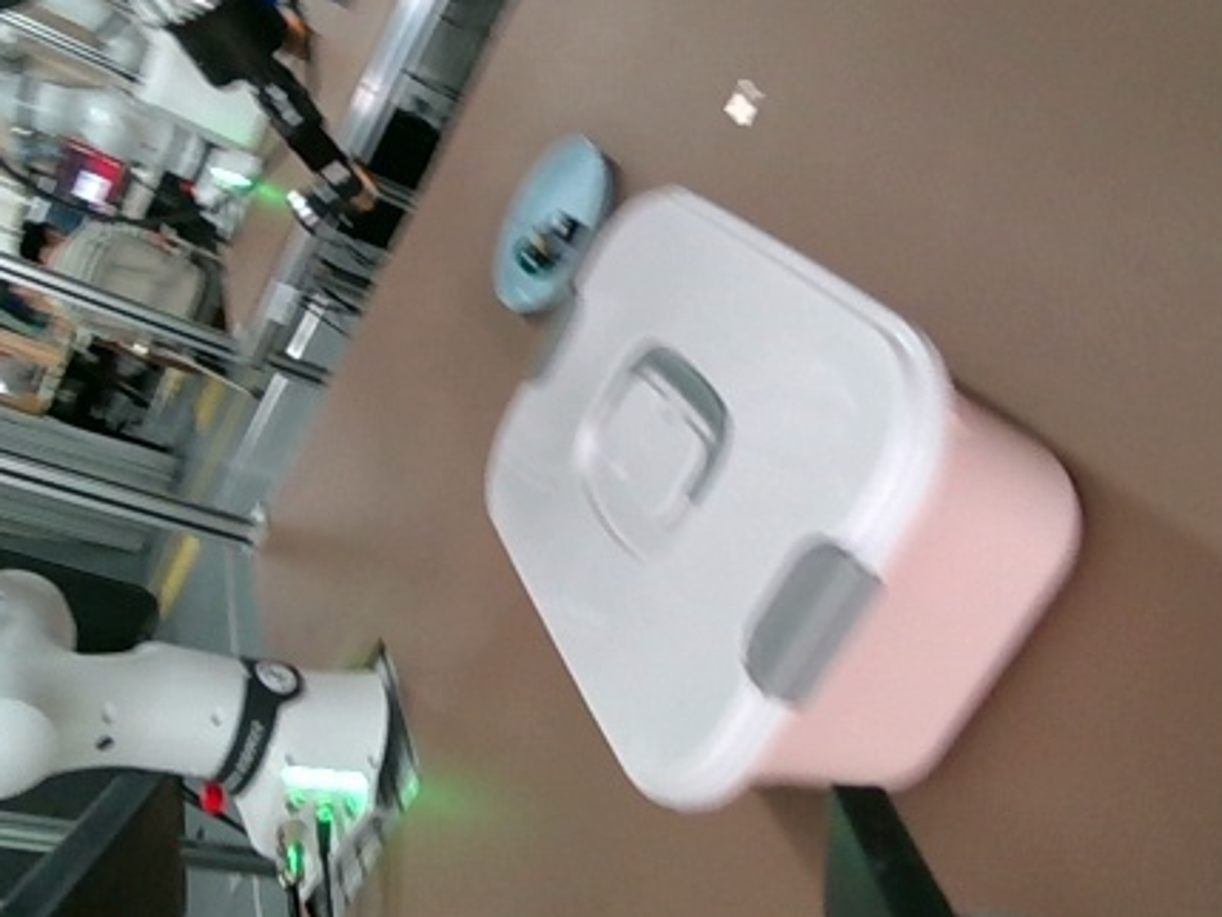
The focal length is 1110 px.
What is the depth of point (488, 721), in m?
0.918
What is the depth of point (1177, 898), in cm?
43.1
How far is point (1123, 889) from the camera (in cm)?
44.9
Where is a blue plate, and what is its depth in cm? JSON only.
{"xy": [562, 203], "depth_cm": 110.2}
